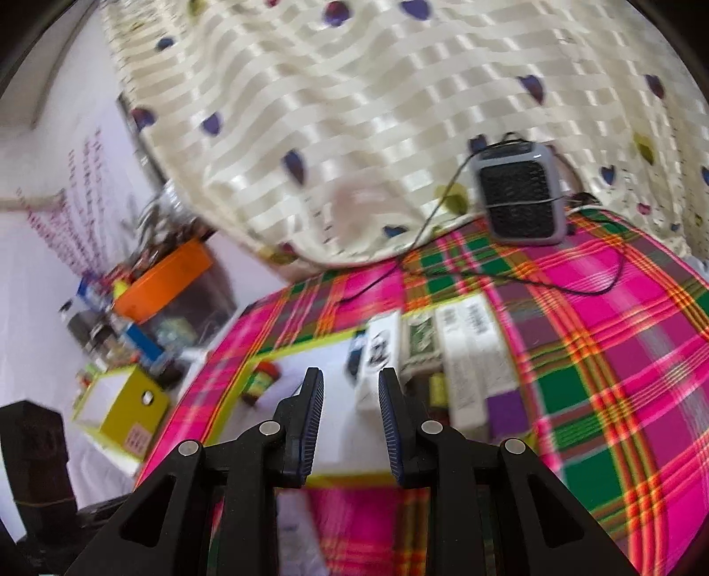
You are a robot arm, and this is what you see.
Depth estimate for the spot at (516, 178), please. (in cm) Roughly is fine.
~26 cm
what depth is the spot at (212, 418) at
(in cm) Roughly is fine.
~31 cm
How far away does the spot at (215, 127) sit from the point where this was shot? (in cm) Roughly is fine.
~40 cm
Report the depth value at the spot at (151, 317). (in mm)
~507 mm
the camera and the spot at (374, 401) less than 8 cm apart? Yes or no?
no
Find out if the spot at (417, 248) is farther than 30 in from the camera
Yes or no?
no
